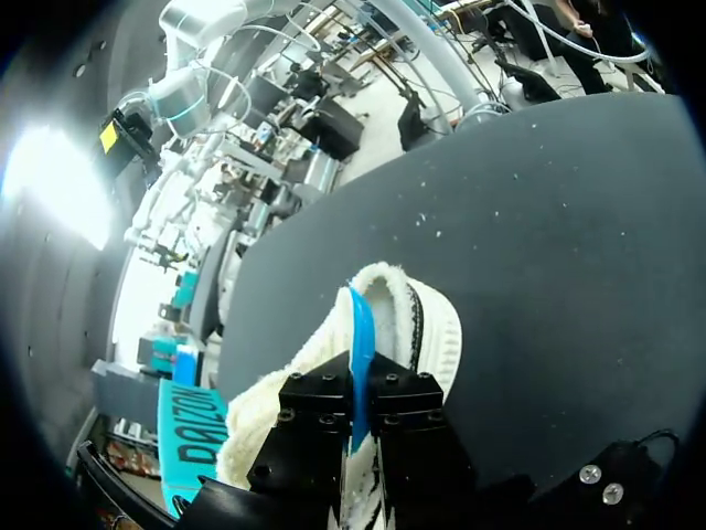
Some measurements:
depth at the point at (364, 415) (millimetres) = 86
distance camera to the point at (359, 393) (millimetres) = 89
depth reading for the thin blue insole at pixel (360, 332) (millimetres) = 104
nearer to lens (the point at (216, 107) / the point at (220, 282)) = point at (220, 282)
